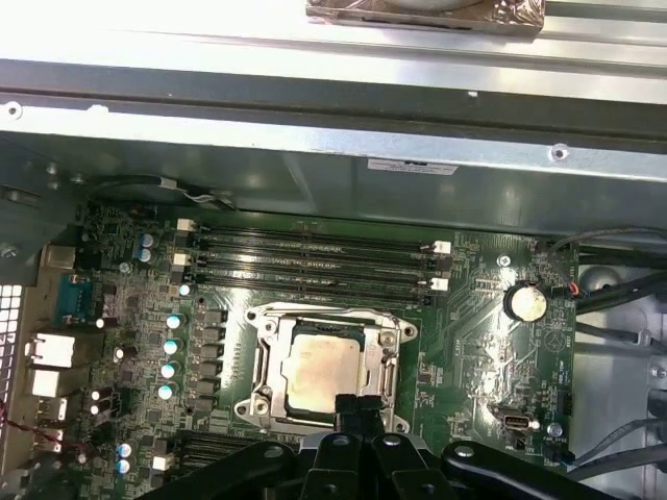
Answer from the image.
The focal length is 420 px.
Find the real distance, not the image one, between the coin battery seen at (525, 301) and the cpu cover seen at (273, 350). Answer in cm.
around 14.8 centimeters
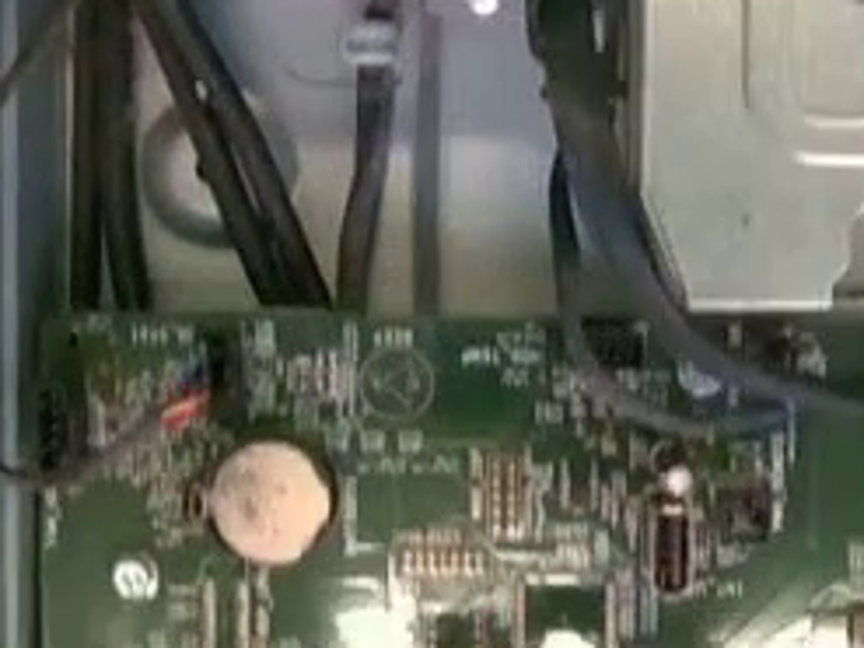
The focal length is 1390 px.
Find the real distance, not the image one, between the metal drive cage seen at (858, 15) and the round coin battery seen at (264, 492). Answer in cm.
around 12.9 centimeters
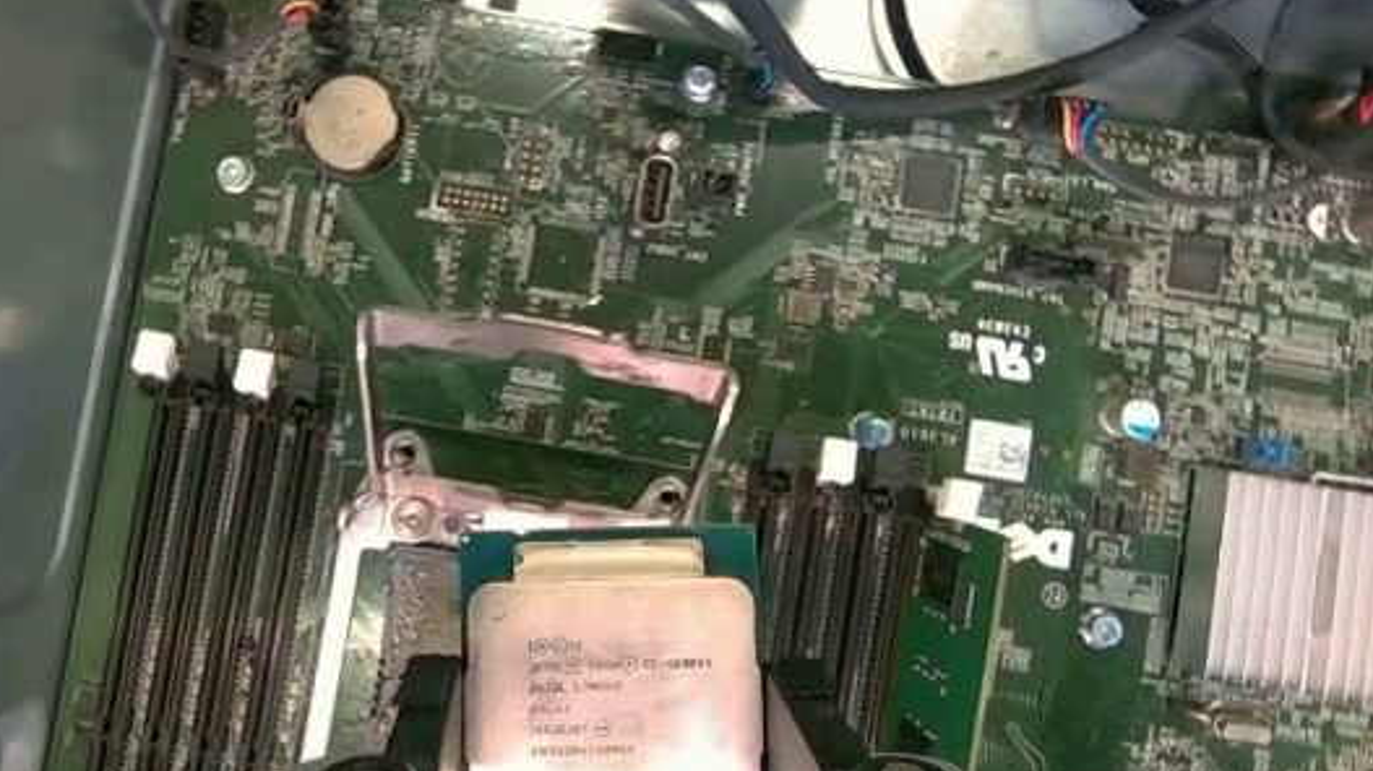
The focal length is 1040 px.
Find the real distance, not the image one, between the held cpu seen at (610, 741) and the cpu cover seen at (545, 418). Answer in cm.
around 7.8 centimeters
